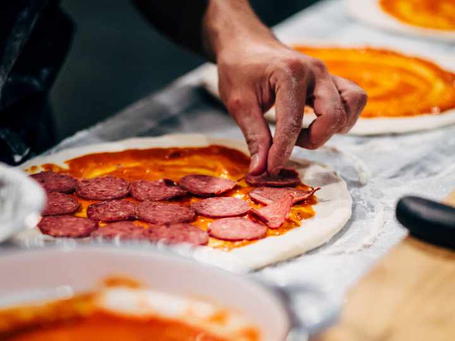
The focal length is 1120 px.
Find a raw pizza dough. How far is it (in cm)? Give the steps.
Pixel: (251, 252)
Endpoints: (21, 167), (344, 222)
Span in pixels = sqrt((344 - 21)**2 + (222 - 167)**2) = 328 px
True span ~ 29.0 cm
Distance from the camera = focal length * true span / span in pixels = 1120 * 29.0 / 328 = 99.0 cm
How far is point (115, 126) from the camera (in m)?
1.228
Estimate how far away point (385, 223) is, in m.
1.010
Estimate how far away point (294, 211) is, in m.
1.020
